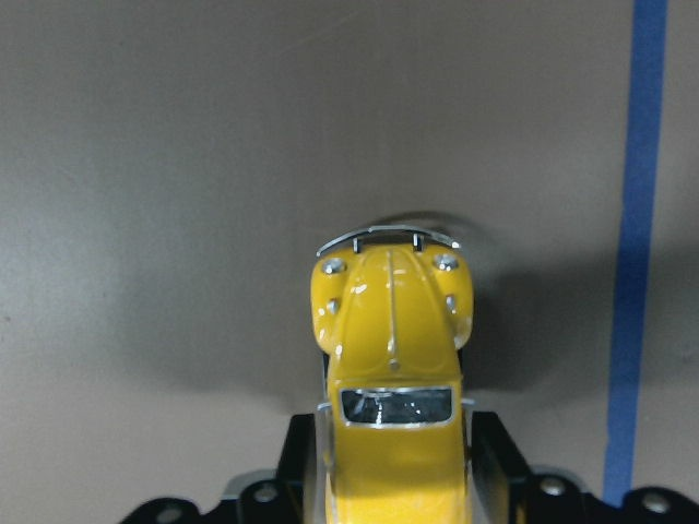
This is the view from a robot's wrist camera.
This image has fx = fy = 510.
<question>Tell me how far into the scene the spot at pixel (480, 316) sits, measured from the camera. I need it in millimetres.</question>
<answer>Maybe 169 mm.</answer>
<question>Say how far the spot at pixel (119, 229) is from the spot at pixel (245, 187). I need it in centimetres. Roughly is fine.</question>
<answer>About 4 cm apart.</answer>
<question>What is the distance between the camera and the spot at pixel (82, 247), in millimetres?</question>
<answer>I'd estimate 169 mm.</answer>
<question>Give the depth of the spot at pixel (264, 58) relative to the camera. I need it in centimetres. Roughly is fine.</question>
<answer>16 cm, roughly.</answer>
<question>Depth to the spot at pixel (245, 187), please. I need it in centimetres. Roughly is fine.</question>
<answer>Roughly 16 cm.</answer>
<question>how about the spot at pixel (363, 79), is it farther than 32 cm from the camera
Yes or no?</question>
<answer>No.</answer>
